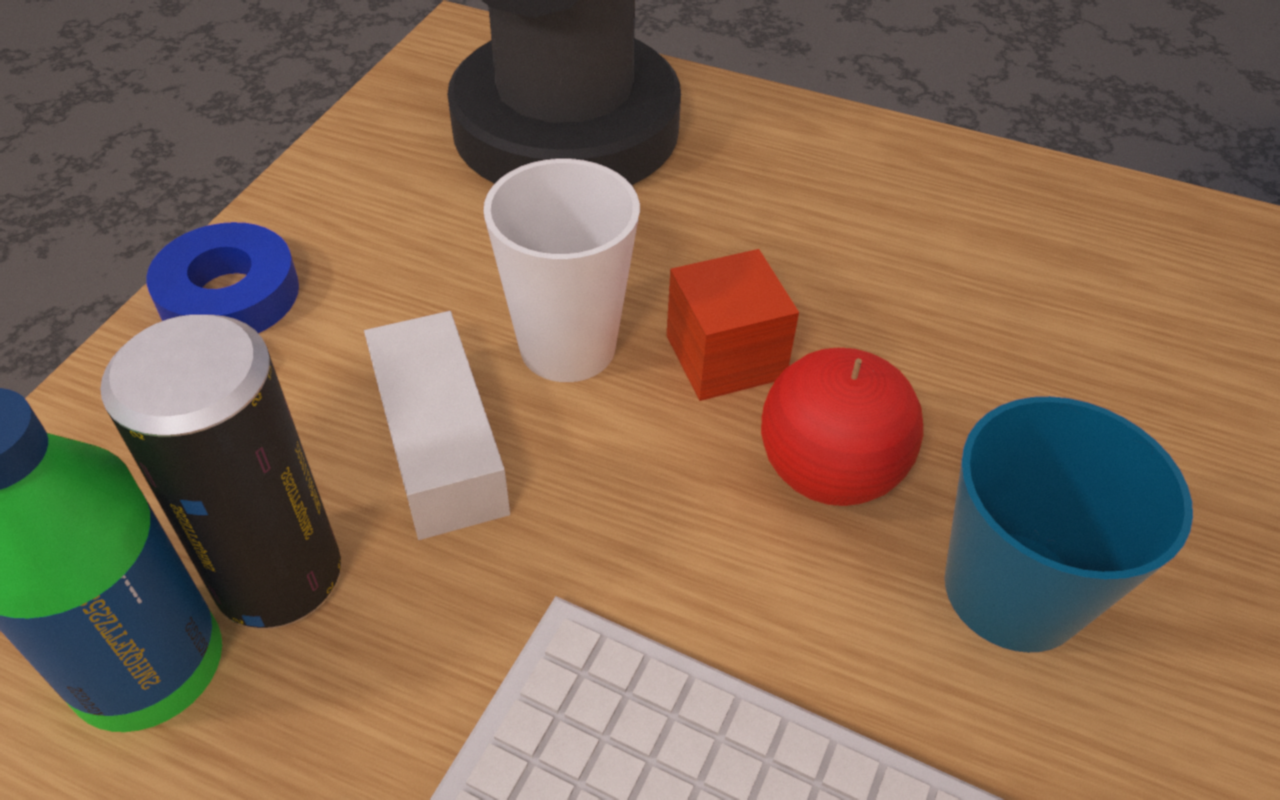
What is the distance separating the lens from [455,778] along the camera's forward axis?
38.0 cm

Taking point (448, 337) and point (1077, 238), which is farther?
point (1077, 238)

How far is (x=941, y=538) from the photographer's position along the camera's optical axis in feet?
1.534

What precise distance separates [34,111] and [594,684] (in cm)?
169.6

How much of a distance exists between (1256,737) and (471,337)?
1.269 ft

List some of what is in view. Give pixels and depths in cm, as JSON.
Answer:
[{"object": "cube", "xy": [730, 323], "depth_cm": 48.6}]

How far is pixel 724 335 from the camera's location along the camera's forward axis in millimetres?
485

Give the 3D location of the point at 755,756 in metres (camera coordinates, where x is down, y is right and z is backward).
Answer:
(0.131, 0.042, -0.387)

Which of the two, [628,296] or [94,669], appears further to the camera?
[628,296]

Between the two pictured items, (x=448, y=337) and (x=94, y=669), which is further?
(x=448, y=337)

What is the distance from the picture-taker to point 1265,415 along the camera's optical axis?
51.9 cm

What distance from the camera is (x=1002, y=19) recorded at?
1939 millimetres

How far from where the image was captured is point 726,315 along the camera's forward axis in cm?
48.9

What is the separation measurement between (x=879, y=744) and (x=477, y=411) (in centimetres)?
21.4

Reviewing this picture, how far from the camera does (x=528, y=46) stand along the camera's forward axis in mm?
571

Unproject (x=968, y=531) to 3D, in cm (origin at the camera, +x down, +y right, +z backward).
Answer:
(5.0, 12.4, -39.8)

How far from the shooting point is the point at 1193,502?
0.484 meters

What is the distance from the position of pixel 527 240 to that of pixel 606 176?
0.052m
